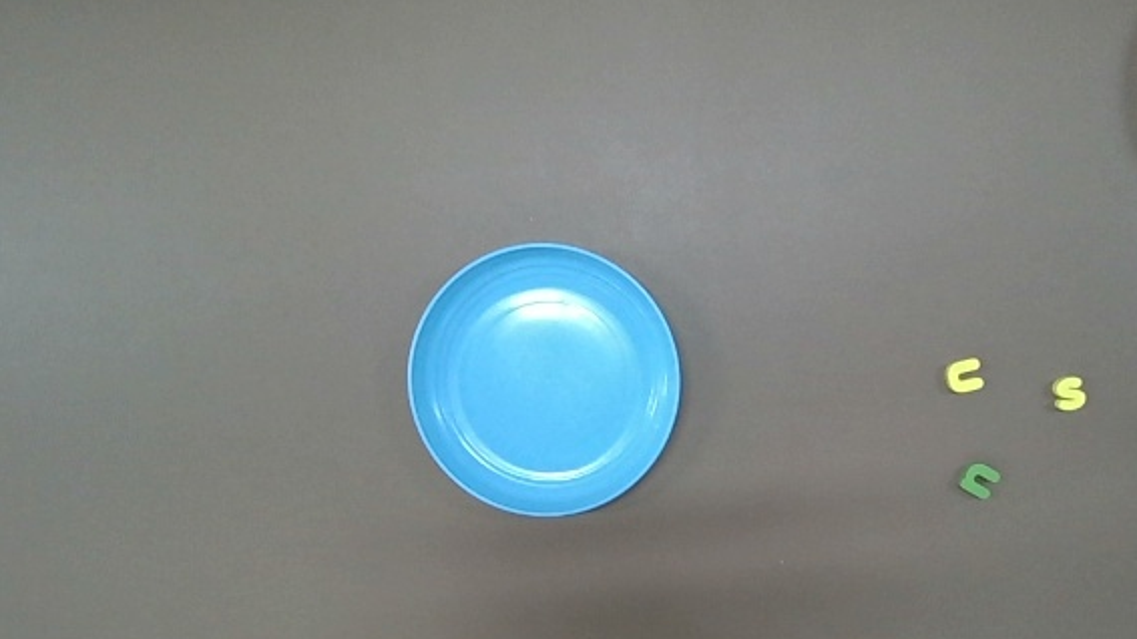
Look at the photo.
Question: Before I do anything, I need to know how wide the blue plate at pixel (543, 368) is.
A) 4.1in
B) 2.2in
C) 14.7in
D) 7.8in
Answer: D) 7.8in

